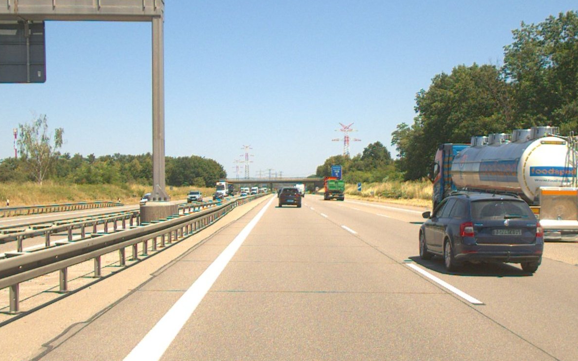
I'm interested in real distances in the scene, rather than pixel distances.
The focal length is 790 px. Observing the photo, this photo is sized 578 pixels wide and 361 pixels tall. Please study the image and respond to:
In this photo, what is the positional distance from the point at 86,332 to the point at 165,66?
66.0ft

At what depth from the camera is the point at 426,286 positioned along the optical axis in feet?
41.6

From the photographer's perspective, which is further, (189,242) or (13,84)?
(13,84)

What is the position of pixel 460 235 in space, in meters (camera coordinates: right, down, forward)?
(3.01, 0.92, 13.82)

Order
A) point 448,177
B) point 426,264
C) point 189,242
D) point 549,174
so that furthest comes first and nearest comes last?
point 448,177 > point 549,174 > point 189,242 > point 426,264

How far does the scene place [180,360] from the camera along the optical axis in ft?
23.2

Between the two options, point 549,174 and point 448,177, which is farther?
point 448,177

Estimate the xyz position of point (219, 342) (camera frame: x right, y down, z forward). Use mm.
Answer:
(-701, 1547, 7900)

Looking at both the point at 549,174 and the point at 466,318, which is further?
the point at 549,174

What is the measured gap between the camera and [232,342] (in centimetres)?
795

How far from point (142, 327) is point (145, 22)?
20.5m

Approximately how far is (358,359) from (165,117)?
21267mm

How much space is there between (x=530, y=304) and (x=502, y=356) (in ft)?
11.9

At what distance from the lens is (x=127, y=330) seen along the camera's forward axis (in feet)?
28.0

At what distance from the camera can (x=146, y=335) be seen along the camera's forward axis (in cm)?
825

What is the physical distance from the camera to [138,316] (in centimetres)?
941

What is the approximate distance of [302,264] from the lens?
1618cm

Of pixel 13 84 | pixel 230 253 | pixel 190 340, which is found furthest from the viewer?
pixel 13 84

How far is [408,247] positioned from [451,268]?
5.67 meters

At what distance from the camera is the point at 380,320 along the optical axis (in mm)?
9332

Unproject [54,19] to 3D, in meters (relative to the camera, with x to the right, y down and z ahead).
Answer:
(-8.08, -5.28, 27.31)

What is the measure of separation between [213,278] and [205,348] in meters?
6.09

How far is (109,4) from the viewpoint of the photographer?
88.3ft
